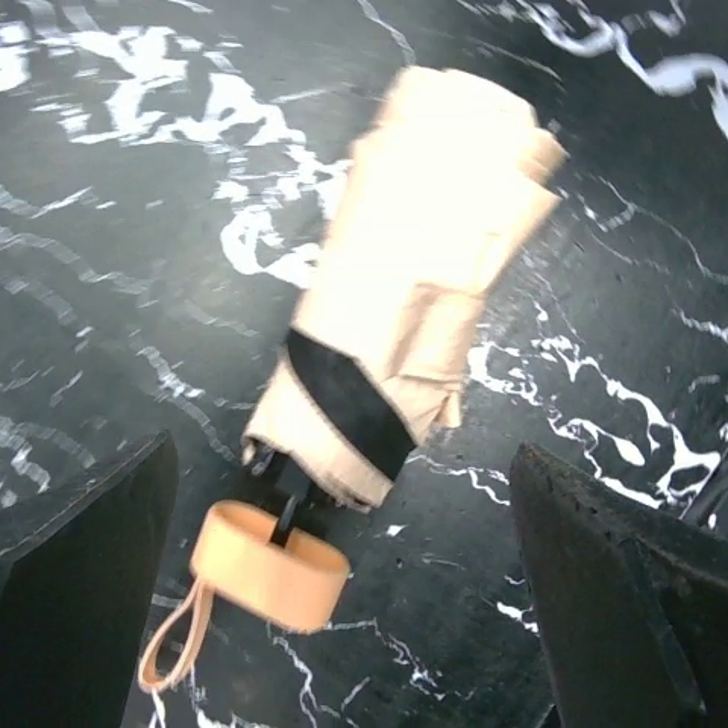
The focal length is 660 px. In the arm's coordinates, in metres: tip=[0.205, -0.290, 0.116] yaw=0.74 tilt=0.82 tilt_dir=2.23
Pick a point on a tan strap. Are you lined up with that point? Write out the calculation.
Tan strap: pixel (152, 681)
Spot straight below the gripper: (323, 415)
Offset right in the picture: about -0.063 m
Offset up in the picture: about -0.108 m
Picture right, in the arm's axes = (cos(yaw), sin(yaw)) = (cos(0.74), sin(0.74)) = (0.738, 0.674)
Picture up, in the arm's axes = (-sin(yaw), cos(yaw)) = (-0.674, 0.738)
Move = offset right * picture right + offset up * picture up = -0.063 * (0.738, 0.674) + (-0.108) * (-0.674, 0.738) = (0.026, -0.122) m
Target = tip + move = (0.205, -0.290) + (0.026, -0.122) = (0.231, -0.412) m
Distance to move = sqrt(0.026^2 + (-0.122)^2) = 0.125 m
Lined up (within 0.02 m)? 0.125 >= 0.02, so no
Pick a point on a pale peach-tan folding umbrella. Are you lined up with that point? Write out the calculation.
Pale peach-tan folding umbrella: pixel (446, 203)
Spot straight below the gripper: (323, 415)
Offset right in the picture: about 0.037 m
Offset up in the picture: about 0.064 m
Picture right, in the arm's axes = (cos(yaw), sin(yaw)) = (cos(0.74), sin(0.74)) = (0.738, 0.674)
Picture up, in the arm's axes = (-sin(yaw), cos(yaw)) = (-0.674, 0.738)
Move = offset right * picture right + offset up * picture up = 0.037 * (0.738, 0.674) + 0.064 * (-0.674, 0.738) = (-0.016, 0.072) m
Target = tip + move = (0.205, -0.290) + (-0.016, 0.072) = (0.189, -0.218) m
Distance to move = sqrt((-0.016)^2 + 0.072^2) = 0.074 m
Lined up (within 0.02 m)? 0.074 >= 0.02, so no
